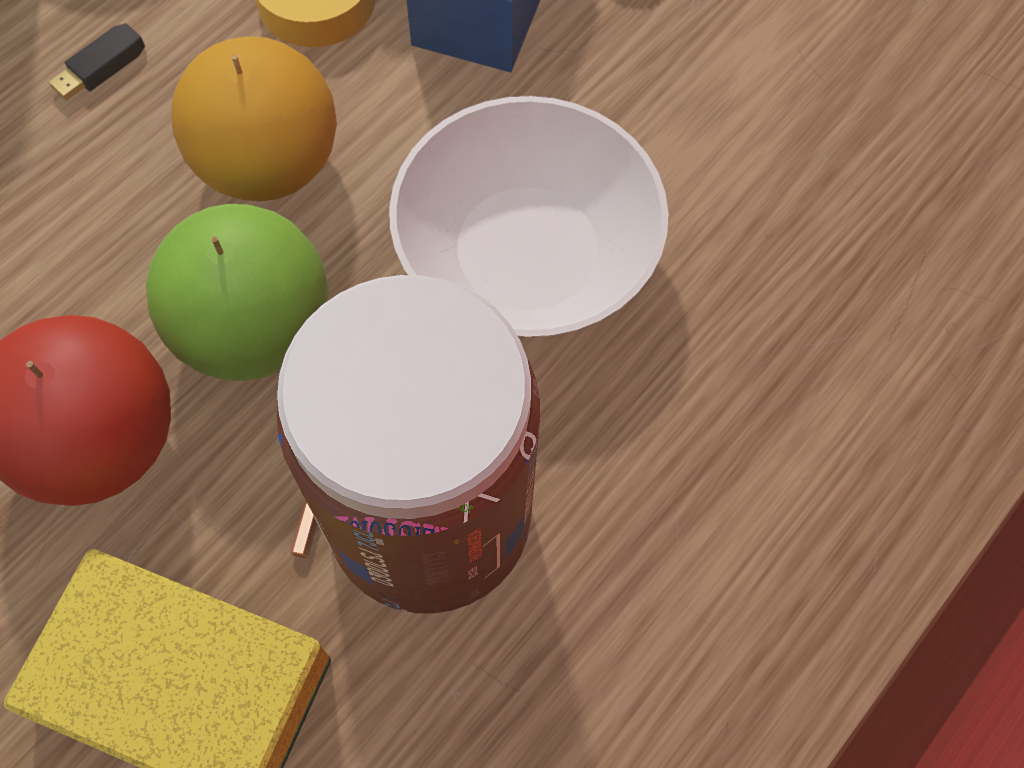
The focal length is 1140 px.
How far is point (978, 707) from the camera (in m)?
0.453
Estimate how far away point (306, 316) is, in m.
0.471
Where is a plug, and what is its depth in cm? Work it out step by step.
Location: (98, 61)
Edges: (56, 91), (137, 33)
Apparent size = √((137 − 56)² + (91 − 33)²) = 100 px
Real size ≈ 4.9 cm
Distance from the camera = focal length × real size / apparent size = 1140 × 4.9 / 100 = 55.9 cm
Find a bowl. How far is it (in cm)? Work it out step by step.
Location: (532, 211)
Edges: (416, 145), (649, 275)
Apparent size = √((649 − 416)² + (275 − 145)²) = 267 px
Real size ≈ 12.2 cm
Distance from the camera = focal length × real size / apparent size = 1140 × 12.2 / 267 = 52.1 cm
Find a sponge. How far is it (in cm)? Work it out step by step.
Location: (167, 673)
Edges: (44, 627), (298, 732)
Apparent size = √((298 − 44)² + (732 − 627)²) = 275 px
Real size ≈ 10.4 cm
Distance from the camera = focal length × real size / apparent size = 1140 × 10.4 / 275 = 43.1 cm
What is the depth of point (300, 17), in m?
0.566
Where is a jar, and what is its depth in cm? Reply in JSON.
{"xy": [413, 439], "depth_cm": 34.8}
